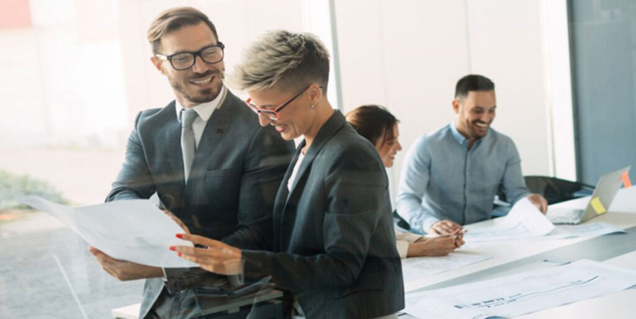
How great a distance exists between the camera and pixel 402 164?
222cm

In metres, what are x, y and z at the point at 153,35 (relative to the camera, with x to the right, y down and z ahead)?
(-0.31, -0.24, 1.36)

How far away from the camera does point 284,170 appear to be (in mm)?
1408

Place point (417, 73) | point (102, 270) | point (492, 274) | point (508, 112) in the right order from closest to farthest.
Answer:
point (102, 270), point (492, 274), point (417, 73), point (508, 112)

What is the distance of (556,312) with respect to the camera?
5.21ft

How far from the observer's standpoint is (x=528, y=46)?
3.36 meters

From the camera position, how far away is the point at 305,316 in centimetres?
145

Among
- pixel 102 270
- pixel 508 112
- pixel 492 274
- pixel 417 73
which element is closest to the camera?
pixel 102 270

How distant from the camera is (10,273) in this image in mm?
1337

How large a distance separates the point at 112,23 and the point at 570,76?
9.17 ft

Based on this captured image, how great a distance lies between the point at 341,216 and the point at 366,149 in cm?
15

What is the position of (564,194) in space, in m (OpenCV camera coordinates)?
(1.10, 0.16, 3.18)

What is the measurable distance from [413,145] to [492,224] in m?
0.40

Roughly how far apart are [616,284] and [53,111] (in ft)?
4.42

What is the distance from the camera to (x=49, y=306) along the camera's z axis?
1.36 metres

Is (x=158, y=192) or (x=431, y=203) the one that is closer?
(x=158, y=192)

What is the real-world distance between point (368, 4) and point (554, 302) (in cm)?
94

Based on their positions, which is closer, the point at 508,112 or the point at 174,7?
the point at 174,7

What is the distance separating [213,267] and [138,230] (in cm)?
18

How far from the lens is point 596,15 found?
3.39 metres

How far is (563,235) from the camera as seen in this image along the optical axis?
7.36 feet

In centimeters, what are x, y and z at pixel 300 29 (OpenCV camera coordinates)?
(-4, -27, 146)

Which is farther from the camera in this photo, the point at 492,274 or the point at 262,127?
the point at 492,274
